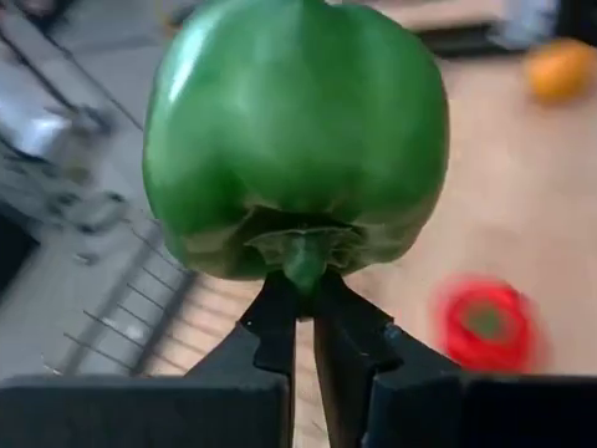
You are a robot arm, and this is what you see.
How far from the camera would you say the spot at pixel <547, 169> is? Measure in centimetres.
~45.4cm

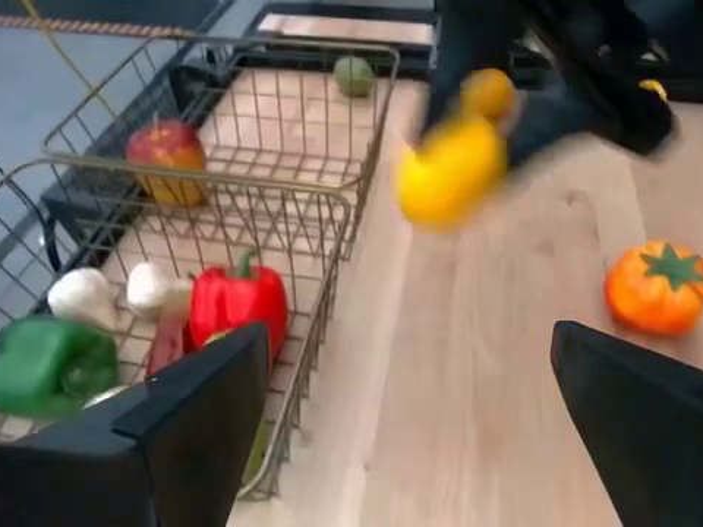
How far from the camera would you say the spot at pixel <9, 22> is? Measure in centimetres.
~276.5cm

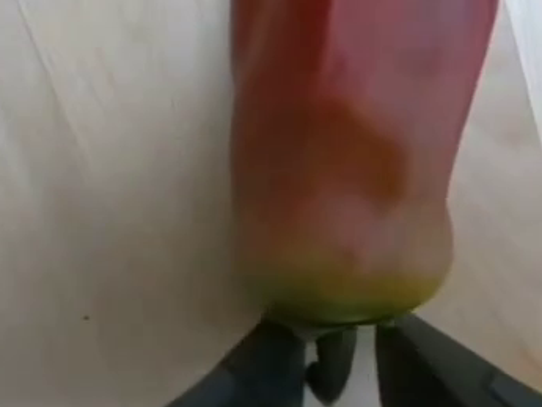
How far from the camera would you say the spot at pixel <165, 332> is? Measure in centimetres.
~11.1cm

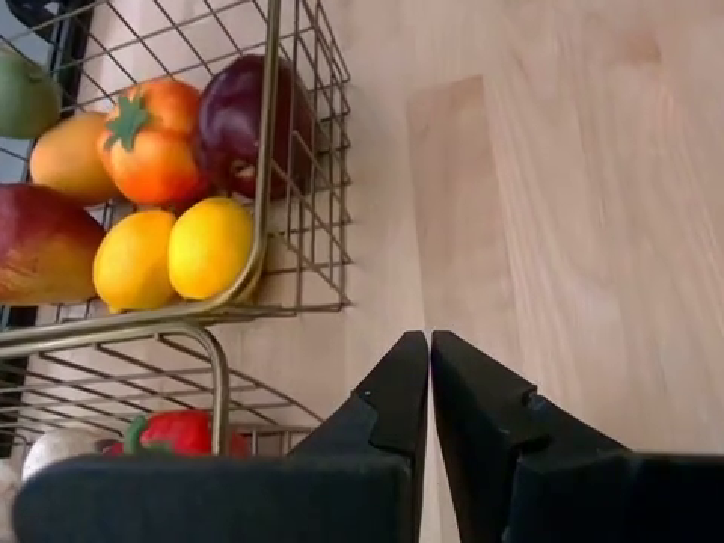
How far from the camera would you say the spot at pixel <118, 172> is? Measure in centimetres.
~30.1cm

